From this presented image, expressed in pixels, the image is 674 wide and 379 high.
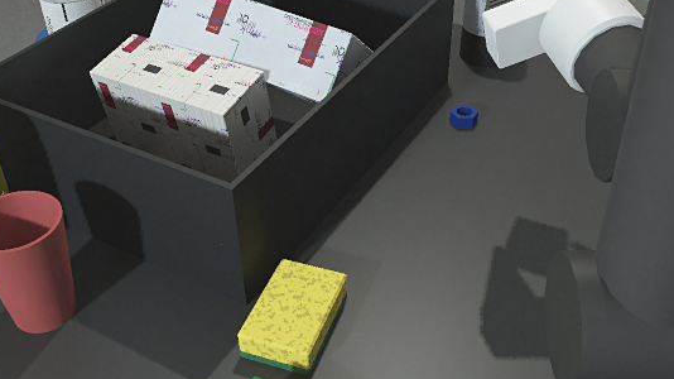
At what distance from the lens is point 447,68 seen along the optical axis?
88.2 centimetres

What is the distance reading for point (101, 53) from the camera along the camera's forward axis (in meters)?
0.809

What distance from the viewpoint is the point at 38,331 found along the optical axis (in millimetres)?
606

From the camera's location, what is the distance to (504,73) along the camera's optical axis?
2.979ft

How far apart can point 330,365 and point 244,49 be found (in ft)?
1.031

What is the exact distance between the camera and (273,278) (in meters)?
0.616

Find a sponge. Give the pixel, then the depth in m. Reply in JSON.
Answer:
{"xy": [293, 317], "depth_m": 0.583}

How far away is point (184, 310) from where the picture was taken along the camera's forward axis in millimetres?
625

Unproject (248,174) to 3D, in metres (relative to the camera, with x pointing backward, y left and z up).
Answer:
(-0.566, 0.065, 0.011)

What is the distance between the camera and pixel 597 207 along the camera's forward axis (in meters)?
0.717

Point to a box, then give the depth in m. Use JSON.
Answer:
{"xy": [186, 106], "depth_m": 0.694}

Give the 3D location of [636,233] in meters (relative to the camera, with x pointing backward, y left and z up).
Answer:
(-0.341, -0.129, -0.019)

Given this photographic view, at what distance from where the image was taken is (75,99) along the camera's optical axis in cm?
79.6
